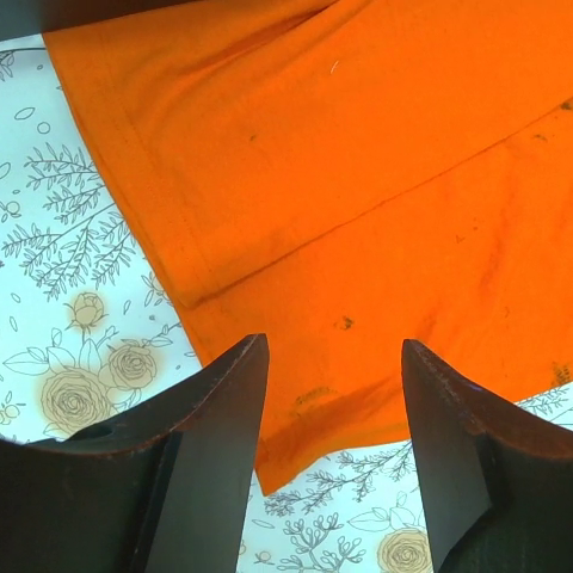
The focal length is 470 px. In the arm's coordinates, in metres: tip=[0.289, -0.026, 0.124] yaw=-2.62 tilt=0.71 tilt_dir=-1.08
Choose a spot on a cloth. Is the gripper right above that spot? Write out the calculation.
Cloth: pixel (344, 178)
Spot straight below the gripper: (329, 291)
Error right in the image ≈ 0.007 m
Error up in the image ≈ 0.059 m
Image right, in the arm's axes = (cos(yaw), sin(yaw)) = (cos(-2.62), sin(-2.62)) = (-0.867, -0.498)
Image up, in the arm's axes = (-sin(yaw), cos(yaw)) = (0.498, -0.867)
Move = error right · image right + error up · image up = 0.007 · (-0.867, -0.498) + 0.059 · (0.498, -0.867) = (0.023, -0.055) m
Target = tip + move = (0.289, -0.026) + (0.023, -0.055) = (0.312, -0.081) m
Length of the move = √(0.023² + (-0.055)²) = 0.060 m
Lined up (within 0.02 m)? 0.060 ≥ 0.02, so no
